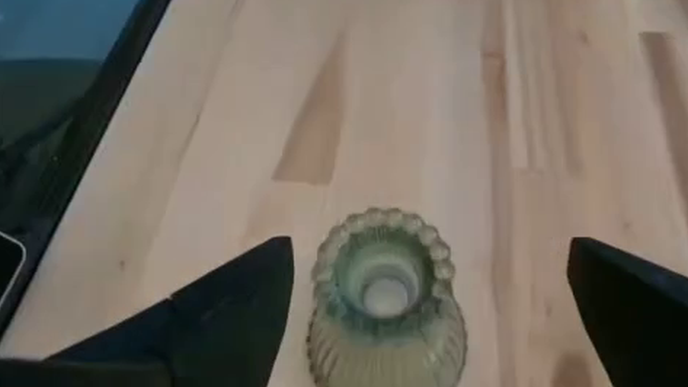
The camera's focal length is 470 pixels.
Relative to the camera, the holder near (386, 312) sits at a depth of 128 millimetres.
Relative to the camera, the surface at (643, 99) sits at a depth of 258 millimetres.
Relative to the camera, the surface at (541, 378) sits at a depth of 195 millimetres.
